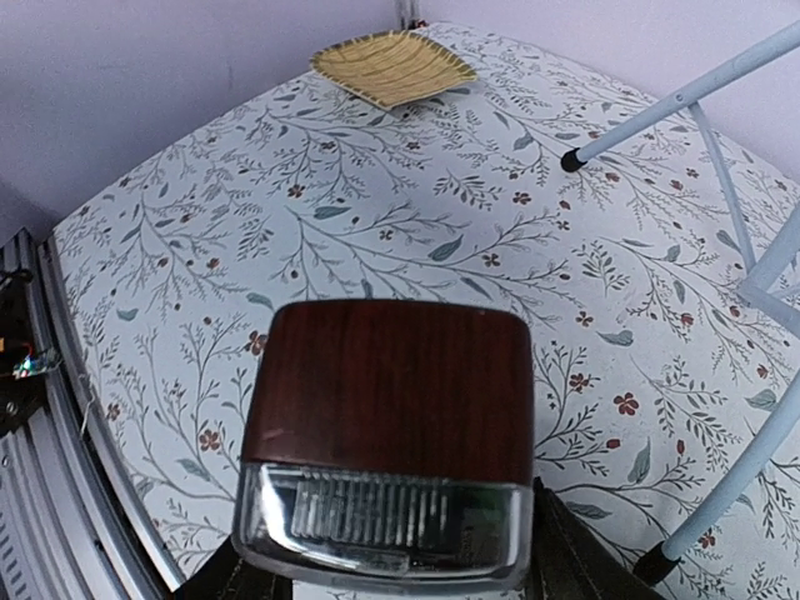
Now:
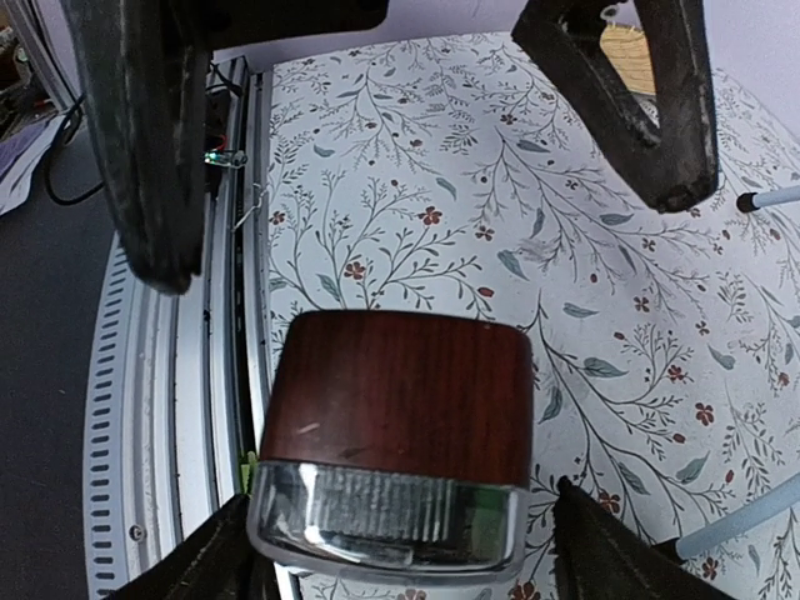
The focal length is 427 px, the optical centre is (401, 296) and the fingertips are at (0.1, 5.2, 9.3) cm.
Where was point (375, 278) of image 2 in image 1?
[232, 439]
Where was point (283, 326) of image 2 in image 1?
[171, 531]
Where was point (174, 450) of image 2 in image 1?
out of view
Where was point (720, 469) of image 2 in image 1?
[668, 446]
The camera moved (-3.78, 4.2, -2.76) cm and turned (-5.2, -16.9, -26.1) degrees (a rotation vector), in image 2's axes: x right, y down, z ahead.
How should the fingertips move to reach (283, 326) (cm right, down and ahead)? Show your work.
Same point in image 1: (171, 531)
Lens distortion: too large to triangulate
Estimated depth ~ 29.1 cm
Right of the camera ~ -8.3 cm
Down from the camera ~ 2.1 cm
Offset = (right, down, depth) - fingertips = (-8.3, 2.1, 29.1) - (0.1, 5.2, 9.3) = (-8.4, -3.1, 19.8) cm
Between the fingers? no
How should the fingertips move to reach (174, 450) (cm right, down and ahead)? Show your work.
Same point in image 1: out of view, so can't triangulate
Estimated depth ~ 24.3 cm
Right of the camera ~ -15.1 cm
Down from the camera ~ 10.2 cm
Offset = (right, down, depth) - fingertips = (-15.1, 10.2, 24.3) - (0.1, 5.2, 9.3) = (-15.2, 5.0, 15.0) cm
Between the fingers? no
